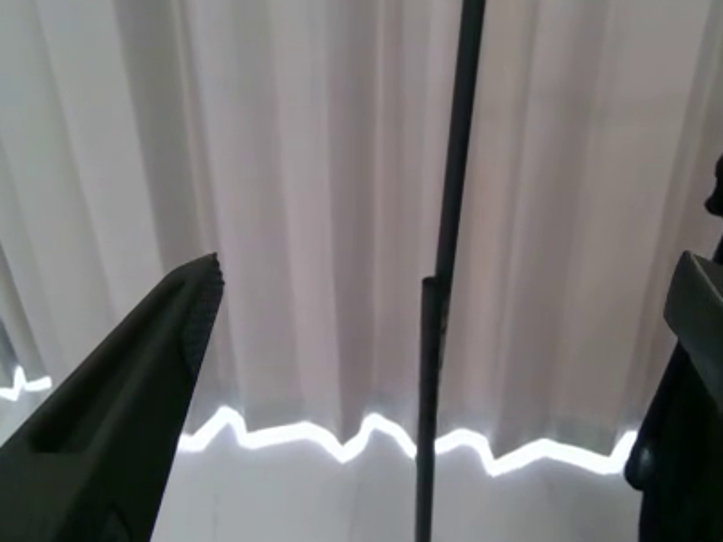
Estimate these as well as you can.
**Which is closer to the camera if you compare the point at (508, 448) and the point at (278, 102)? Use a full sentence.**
In the comparison between the point at (508, 448) and the point at (278, 102), the closer to the camera is the point at (278, 102).

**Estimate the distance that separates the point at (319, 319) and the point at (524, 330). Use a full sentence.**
The vector from the point at (319, 319) to the point at (524, 330) has a length of 41.4 cm.

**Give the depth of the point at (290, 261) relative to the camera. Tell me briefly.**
The point at (290, 261) sits 114.5 cm from the camera.

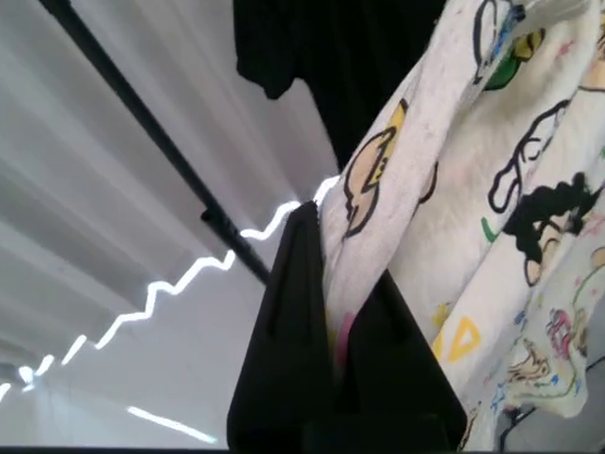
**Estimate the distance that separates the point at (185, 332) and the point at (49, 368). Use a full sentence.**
The vector from the point at (185, 332) to the point at (49, 368) has a length of 57.0 cm.

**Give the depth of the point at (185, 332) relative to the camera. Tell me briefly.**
The point at (185, 332) sits 142.7 cm from the camera.

